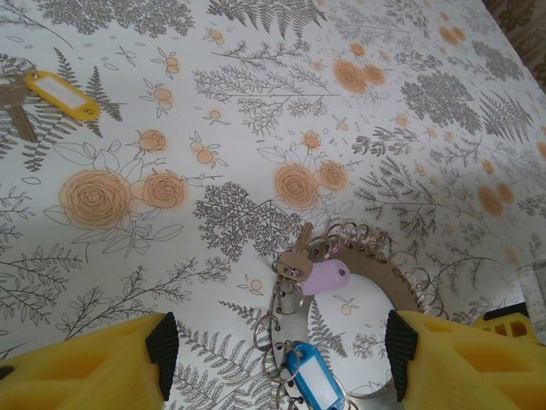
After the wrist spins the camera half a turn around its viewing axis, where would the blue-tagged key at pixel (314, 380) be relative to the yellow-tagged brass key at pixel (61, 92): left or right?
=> left
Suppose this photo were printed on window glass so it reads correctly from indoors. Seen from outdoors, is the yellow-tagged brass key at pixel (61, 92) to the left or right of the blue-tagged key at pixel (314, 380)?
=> right
